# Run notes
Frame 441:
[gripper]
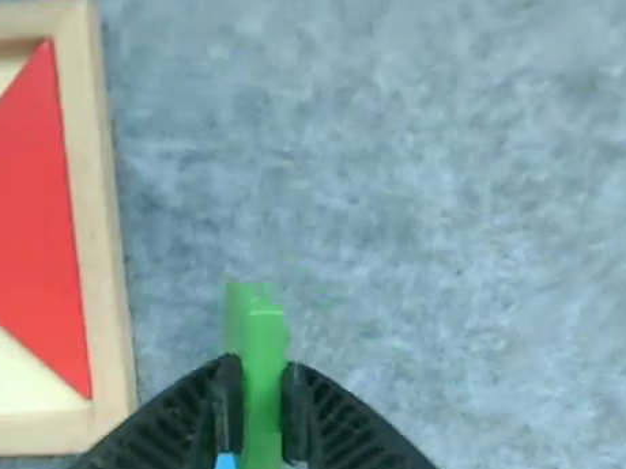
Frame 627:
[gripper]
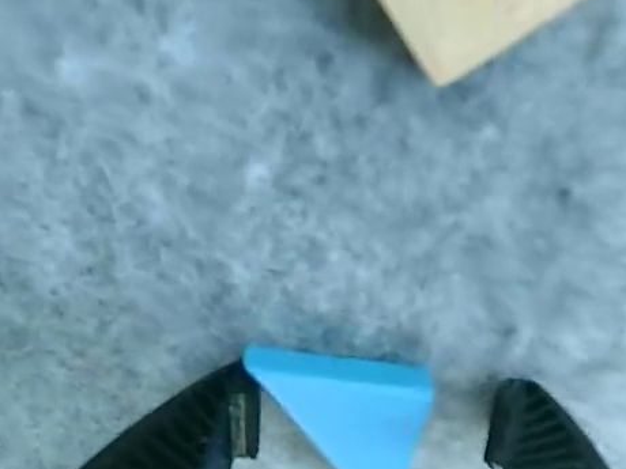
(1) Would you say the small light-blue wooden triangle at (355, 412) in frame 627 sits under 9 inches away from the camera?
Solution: Yep
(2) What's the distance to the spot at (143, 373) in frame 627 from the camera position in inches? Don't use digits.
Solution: Five inches
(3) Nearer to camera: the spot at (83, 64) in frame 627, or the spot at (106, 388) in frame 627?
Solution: The spot at (83, 64) in frame 627
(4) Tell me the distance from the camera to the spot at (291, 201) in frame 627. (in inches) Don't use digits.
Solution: Four inches
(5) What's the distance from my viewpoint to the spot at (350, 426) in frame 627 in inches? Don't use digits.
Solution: Four inches
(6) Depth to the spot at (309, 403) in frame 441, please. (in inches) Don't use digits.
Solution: Four inches
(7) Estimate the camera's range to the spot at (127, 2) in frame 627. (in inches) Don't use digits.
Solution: Three inches
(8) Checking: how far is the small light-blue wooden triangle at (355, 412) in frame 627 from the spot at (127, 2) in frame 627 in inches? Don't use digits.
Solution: Three inches
